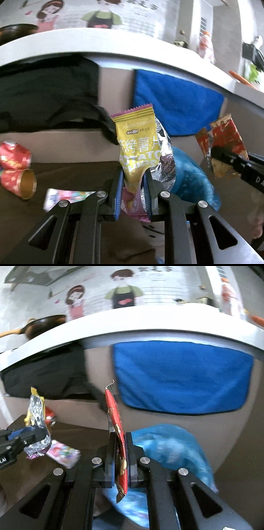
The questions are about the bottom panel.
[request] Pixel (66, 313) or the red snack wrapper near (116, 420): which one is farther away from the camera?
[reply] pixel (66, 313)
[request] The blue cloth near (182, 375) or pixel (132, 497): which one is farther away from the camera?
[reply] the blue cloth near (182, 375)
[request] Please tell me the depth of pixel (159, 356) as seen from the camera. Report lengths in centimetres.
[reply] about 24.9 cm
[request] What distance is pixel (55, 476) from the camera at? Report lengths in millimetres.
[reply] about 51 mm
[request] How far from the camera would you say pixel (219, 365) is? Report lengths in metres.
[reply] about 0.222 m
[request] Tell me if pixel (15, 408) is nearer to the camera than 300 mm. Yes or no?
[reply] no
